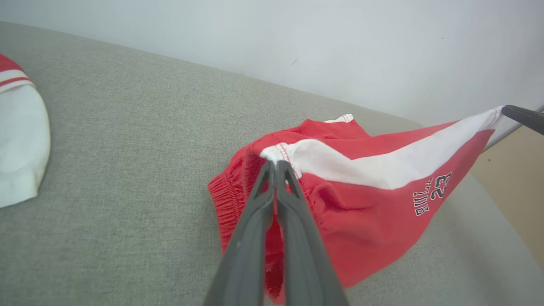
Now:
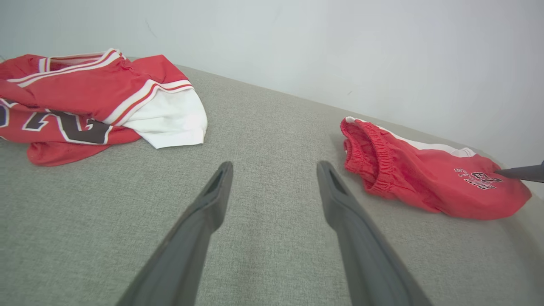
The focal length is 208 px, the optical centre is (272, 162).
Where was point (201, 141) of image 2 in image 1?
[32, 193]
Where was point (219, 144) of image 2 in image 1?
[71, 189]
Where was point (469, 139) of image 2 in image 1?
[411, 110]
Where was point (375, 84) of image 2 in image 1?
[322, 52]
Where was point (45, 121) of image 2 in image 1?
out of view
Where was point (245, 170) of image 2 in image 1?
[116, 234]
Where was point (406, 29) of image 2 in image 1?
out of view
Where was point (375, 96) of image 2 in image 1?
[322, 66]
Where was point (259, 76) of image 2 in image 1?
[176, 39]
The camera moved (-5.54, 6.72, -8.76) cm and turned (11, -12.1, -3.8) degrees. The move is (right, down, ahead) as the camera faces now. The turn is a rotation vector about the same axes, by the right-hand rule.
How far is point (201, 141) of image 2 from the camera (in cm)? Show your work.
Match in image 1: (32, 193)
Lens distortion: too large to triangulate
Estimated depth ≈ 25.2 cm
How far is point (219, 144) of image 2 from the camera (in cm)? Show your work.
Match in image 1: (71, 189)
Lens distortion: too large to triangulate
Estimated depth ≈ 26.6 cm
